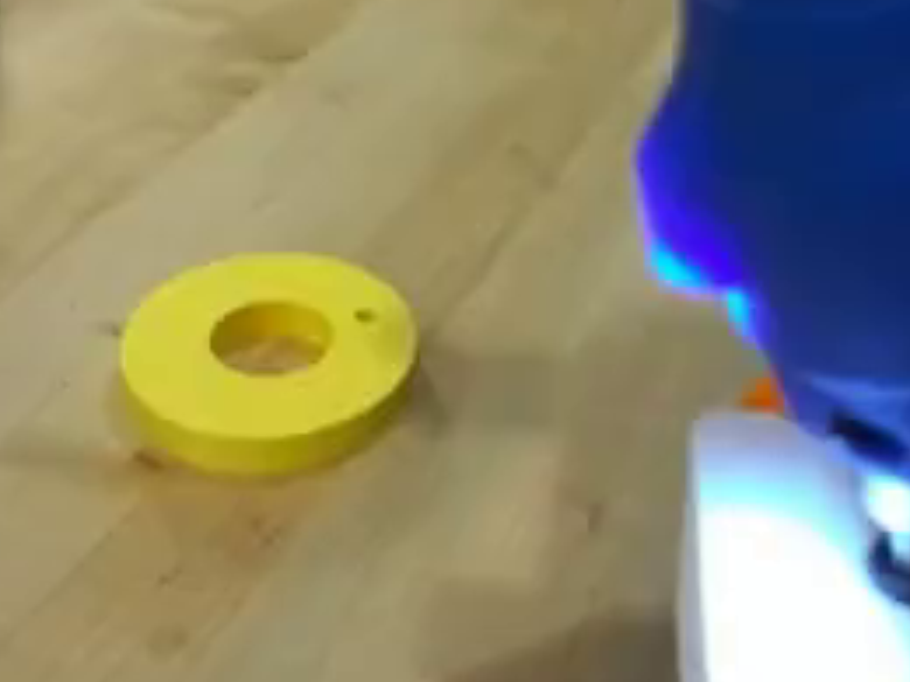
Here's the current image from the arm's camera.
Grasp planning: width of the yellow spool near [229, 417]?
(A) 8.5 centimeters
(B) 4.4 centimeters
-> (A)
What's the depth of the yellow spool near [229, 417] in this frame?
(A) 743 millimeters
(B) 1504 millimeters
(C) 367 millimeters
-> (C)
